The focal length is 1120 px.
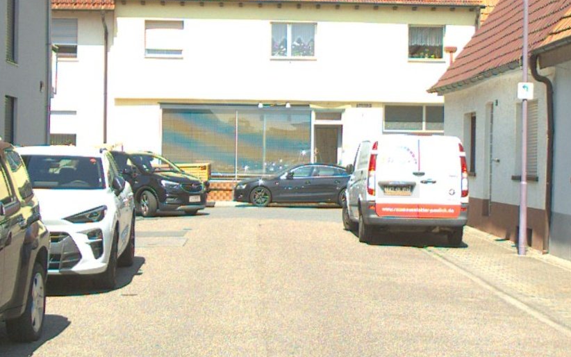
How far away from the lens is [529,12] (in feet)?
72.7

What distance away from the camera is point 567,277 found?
48.9 feet

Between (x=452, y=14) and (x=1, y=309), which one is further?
(x=452, y=14)

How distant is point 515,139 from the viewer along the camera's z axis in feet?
69.7

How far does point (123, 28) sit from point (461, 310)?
2803 centimetres

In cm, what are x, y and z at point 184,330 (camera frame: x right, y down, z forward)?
(-89, 127, 987)

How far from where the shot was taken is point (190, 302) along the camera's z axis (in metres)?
11.8

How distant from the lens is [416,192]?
19411 millimetres

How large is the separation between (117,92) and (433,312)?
2796cm

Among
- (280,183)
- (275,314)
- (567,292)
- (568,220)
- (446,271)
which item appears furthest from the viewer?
(280,183)

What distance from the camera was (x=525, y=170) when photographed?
69.0 ft

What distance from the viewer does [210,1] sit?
124 ft

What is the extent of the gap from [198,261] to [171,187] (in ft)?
41.9

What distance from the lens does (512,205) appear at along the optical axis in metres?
21.2

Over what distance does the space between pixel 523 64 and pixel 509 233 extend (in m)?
4.02

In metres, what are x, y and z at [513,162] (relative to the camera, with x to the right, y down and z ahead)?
(4.34, -0.28, 21.29)

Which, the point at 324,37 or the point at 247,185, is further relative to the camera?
the point at 324,37

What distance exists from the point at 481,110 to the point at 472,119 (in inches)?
79.5

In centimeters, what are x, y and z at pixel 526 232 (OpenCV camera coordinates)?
(435, 93, 2020)

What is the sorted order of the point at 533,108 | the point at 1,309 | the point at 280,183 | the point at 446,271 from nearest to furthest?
the point at 1,309 → the point at 446,271 → the point at 533,108 → the point at 280,183

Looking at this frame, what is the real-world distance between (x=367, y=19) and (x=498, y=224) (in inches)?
670

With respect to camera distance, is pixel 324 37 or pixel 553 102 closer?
pixel 553 102

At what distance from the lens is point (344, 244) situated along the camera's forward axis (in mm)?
19320
